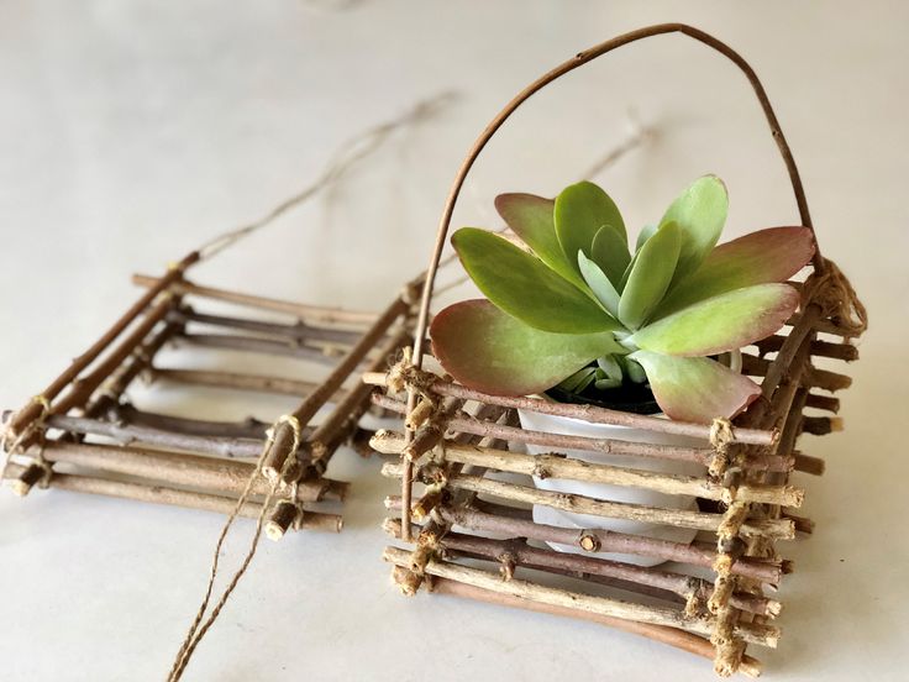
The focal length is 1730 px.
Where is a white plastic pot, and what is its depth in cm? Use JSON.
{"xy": [611, 489], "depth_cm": 64.6}
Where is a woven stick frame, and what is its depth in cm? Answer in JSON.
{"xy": [725, 488], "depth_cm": 60.8}
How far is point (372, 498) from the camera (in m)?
0.76
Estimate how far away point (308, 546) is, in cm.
73.2
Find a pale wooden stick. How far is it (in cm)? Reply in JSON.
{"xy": [593, 471], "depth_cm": 62.9}
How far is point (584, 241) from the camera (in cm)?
65.2
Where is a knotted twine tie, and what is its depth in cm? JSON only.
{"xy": [232, 583], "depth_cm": 67.0}
